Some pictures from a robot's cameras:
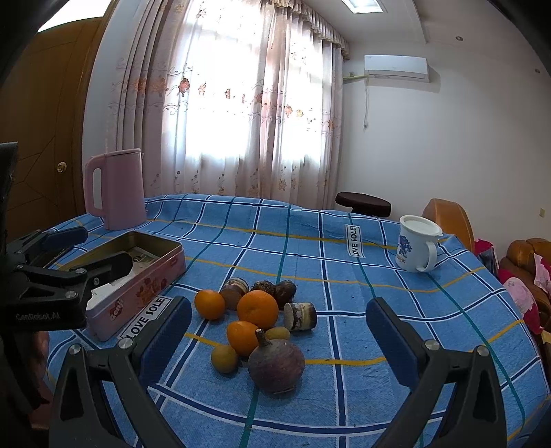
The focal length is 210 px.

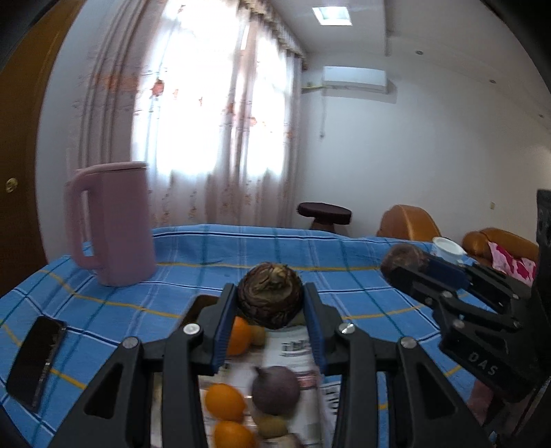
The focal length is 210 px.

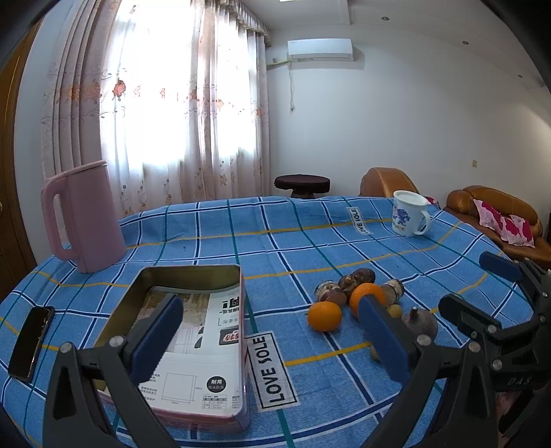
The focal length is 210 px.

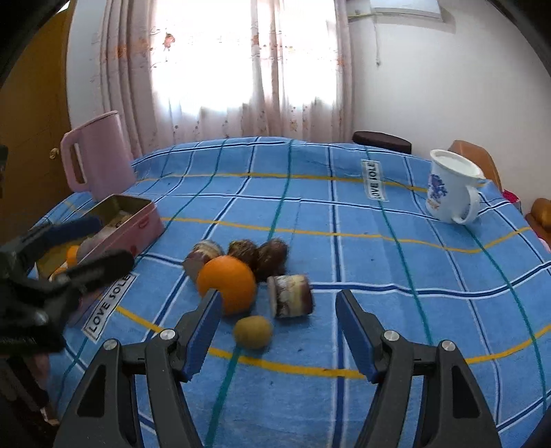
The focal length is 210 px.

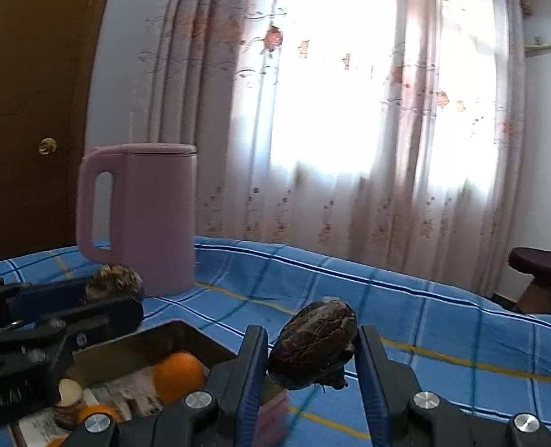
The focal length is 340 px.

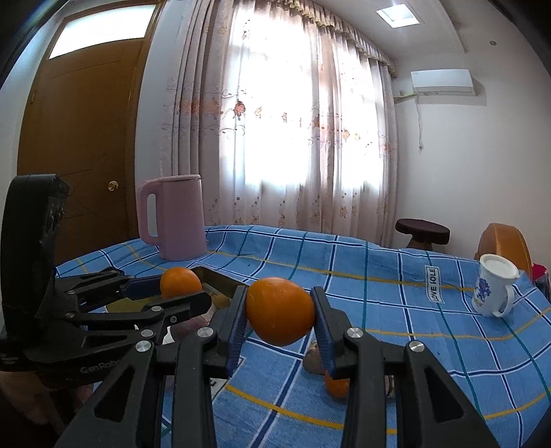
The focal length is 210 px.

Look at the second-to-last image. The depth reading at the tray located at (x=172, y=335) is 0.32 m.
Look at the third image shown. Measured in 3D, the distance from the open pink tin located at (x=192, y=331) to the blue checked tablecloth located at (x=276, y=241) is 0.26 m.
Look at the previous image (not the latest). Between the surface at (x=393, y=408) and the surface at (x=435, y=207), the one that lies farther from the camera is the surface at (x=435, y=207).
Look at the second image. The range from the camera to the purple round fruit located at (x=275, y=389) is 0.14 m.
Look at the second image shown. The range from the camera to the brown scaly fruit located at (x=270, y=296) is 0.11 m.
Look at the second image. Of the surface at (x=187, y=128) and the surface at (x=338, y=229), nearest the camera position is the surface at (x=187, y=128).
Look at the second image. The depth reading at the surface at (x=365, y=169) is 2.27 m.
